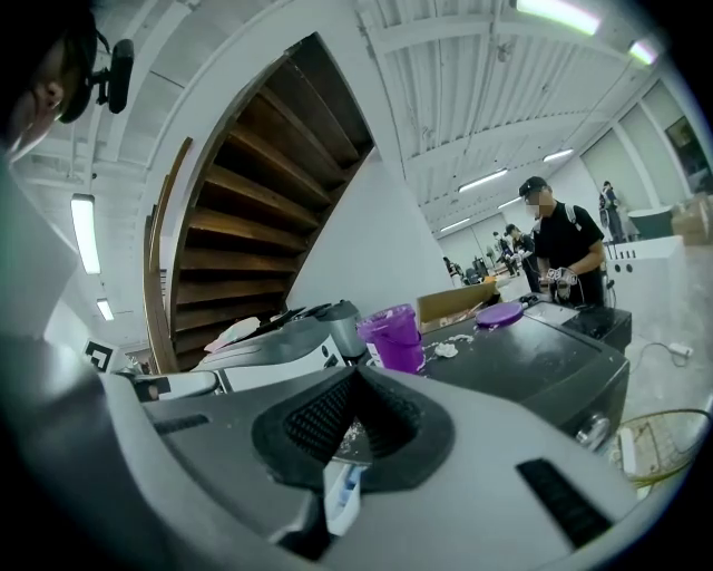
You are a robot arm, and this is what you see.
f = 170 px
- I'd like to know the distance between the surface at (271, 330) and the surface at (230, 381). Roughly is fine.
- I'd say 25 cm.
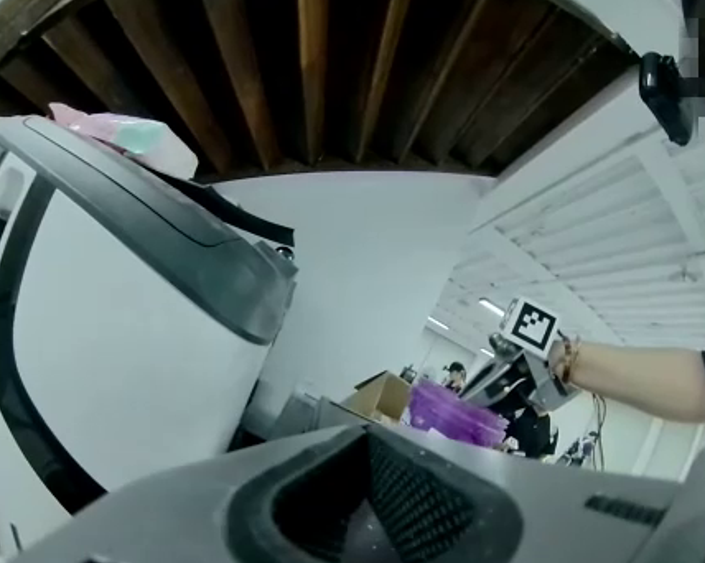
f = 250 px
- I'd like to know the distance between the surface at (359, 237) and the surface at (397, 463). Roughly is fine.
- I'd say 153 cm.
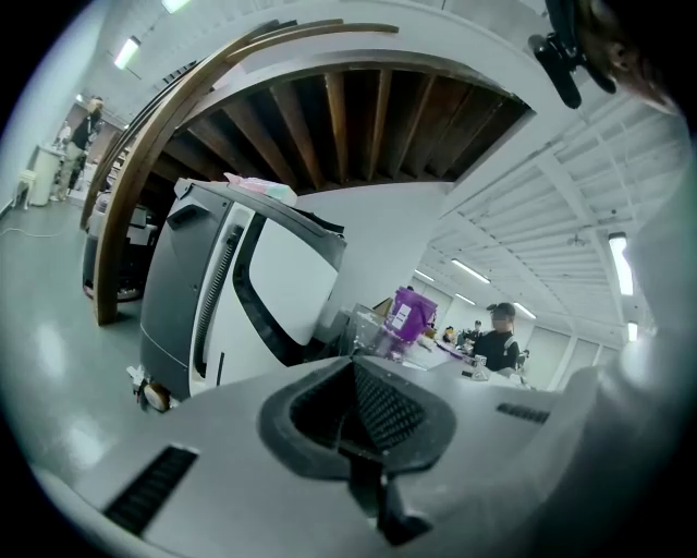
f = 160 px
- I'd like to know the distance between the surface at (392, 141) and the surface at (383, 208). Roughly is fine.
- I'd say 71 cm.
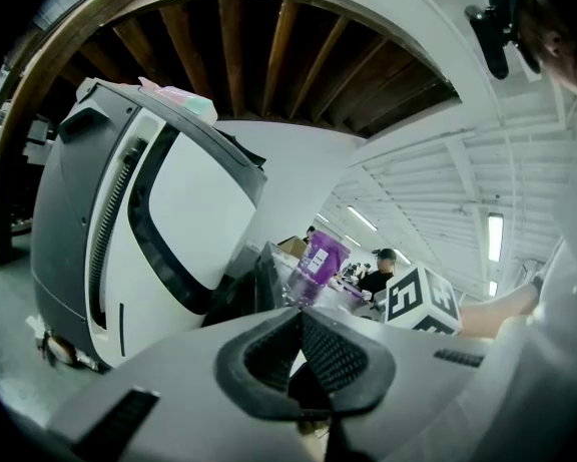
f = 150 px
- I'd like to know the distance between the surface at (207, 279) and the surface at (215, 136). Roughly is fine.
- I'd say 37 cm.
